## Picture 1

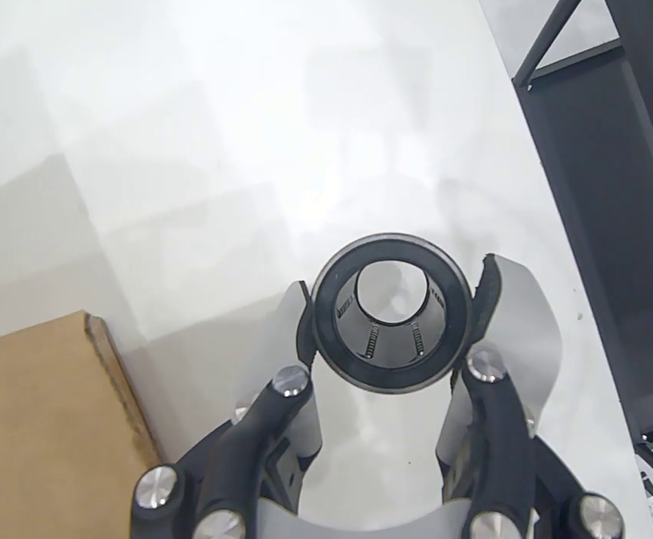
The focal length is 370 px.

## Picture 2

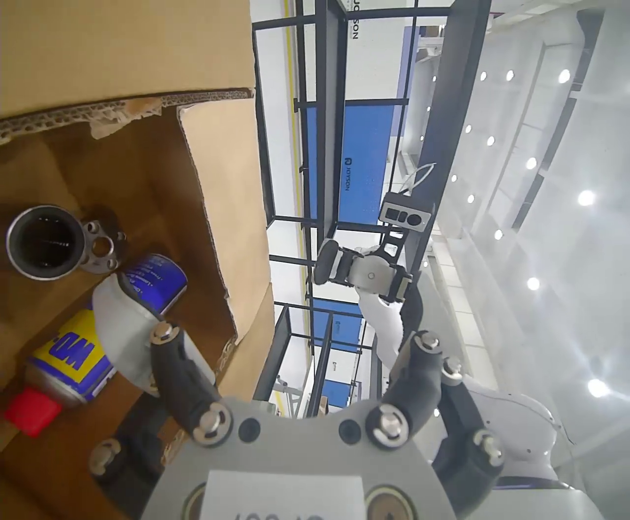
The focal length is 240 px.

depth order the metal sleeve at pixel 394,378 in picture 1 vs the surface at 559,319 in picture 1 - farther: surface at 559,319 in picture 1
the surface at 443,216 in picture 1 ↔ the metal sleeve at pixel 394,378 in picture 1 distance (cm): 11.8
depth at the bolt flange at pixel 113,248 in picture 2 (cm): 23.8
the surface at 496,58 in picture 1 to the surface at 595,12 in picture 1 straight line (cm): 86.3
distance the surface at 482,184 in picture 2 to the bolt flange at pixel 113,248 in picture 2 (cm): 577.5
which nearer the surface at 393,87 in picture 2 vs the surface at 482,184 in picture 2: surface at 393,87 in picture 2
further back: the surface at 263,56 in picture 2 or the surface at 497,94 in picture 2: surface at 497,94 in picture 2
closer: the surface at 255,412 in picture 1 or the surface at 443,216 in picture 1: surface at 255,412 in picture 1
